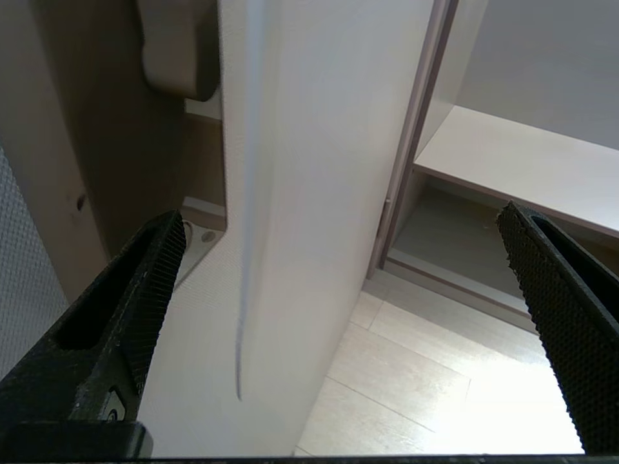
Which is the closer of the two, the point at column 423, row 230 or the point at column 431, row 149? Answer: Between the point at column 431, row 149 and the point at column 423, row 230, the nearer to the camera turns out to be the point at column 431, row 149.
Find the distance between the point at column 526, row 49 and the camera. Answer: The depth of the point at column 526, row 49 is 1233 mm.
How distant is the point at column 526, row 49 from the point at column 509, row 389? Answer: From the point at column 509, row 389 to the point at column 526, row 49 it is 963 mm.
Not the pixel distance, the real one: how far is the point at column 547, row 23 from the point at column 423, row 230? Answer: In the real scene, the point at column 547, row 23 and the point at column 423, row 230 are separated by 686 mm, point to point.
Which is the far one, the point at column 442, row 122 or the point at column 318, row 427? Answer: Checking the point at column 442, row 122 against the point at column 318, row 427, the farther from the camera turns out to be the point at column 442, row 122.
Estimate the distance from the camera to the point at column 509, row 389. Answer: The point at column 509, row 389 appears at a camera distance of 1067 mm.
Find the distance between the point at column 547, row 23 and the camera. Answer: The depth of the point at column 547, row 23 is 1181 mm.
